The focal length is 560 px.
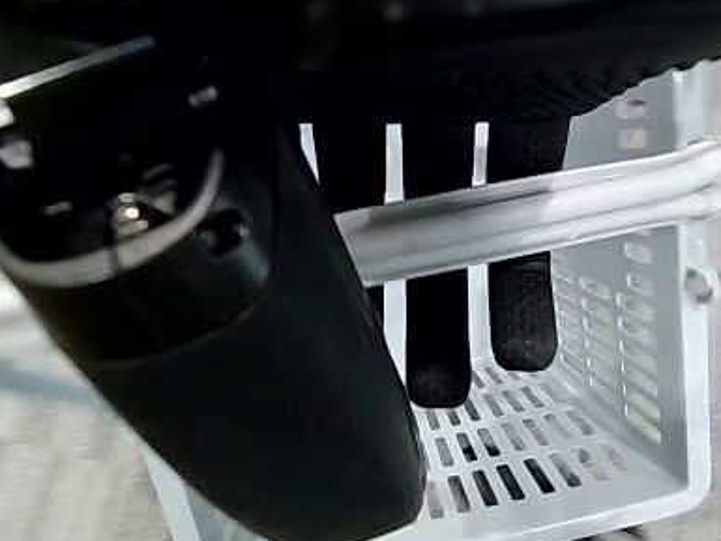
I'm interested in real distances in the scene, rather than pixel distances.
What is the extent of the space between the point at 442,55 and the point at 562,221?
0.056 m

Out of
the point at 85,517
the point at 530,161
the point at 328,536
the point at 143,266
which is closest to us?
the point at 143,266

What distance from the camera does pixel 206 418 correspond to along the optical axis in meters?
0.065

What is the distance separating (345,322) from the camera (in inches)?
2.71

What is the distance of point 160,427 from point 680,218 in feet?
0.306

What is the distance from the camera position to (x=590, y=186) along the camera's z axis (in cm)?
10.2

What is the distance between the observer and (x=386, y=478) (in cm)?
8.2

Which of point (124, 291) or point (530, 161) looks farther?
point (530, 161)

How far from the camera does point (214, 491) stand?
0.073 m

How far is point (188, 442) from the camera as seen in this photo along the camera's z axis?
2.65 inches

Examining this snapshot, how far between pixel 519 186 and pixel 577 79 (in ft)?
0.139

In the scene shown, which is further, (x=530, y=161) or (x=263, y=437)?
(x=530, y=161)

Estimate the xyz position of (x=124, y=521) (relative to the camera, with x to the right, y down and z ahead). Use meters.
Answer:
(-0.255, 0.273, 0.619)

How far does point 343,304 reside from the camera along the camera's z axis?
68 millimetres

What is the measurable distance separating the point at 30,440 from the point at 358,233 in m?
0.700

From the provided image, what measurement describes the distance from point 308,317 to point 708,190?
0.269 feet

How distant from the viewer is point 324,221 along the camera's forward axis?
0.066 m

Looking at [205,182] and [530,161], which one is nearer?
[205,182]

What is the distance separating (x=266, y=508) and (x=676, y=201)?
0.087 meters

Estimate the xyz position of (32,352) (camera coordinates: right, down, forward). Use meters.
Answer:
(-0.074, 0.019, 0.132)

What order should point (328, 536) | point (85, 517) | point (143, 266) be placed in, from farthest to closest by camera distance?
point (85, 517) → point (328, 536) → point (143, 266)

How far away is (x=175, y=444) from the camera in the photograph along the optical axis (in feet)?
0.222

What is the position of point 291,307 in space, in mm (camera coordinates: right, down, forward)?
(-7, 4, 62)
